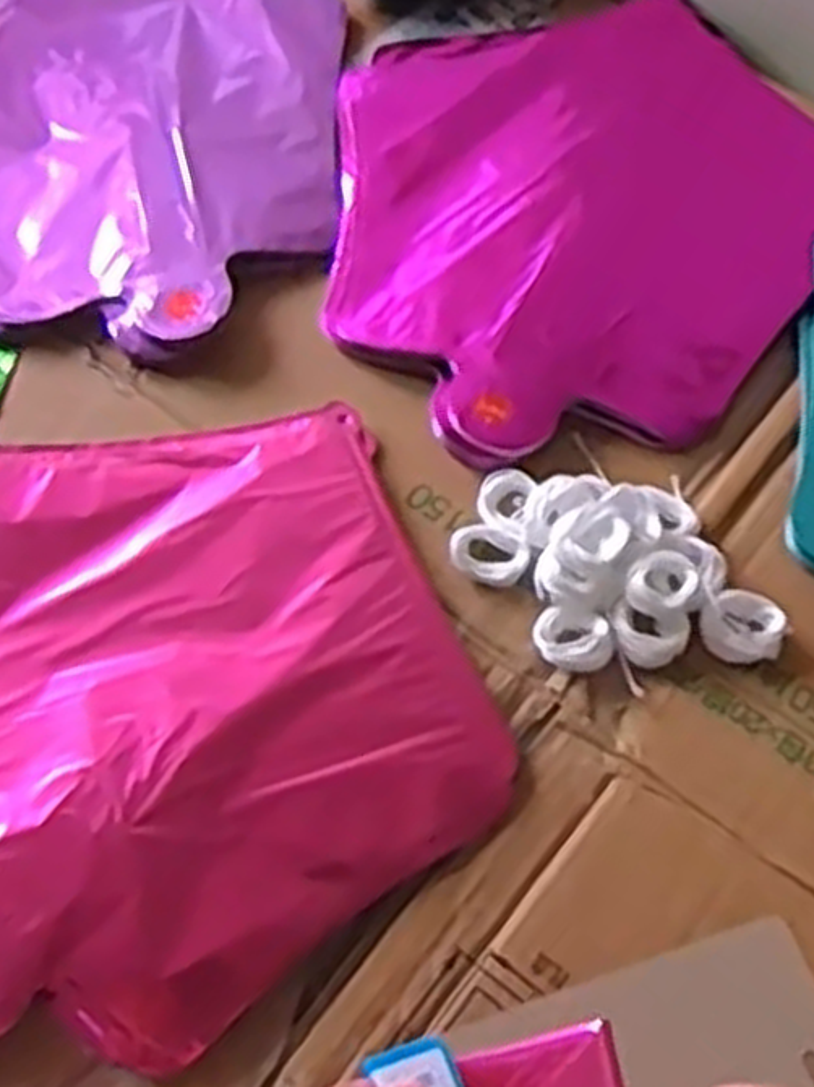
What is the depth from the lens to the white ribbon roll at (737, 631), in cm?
46.8
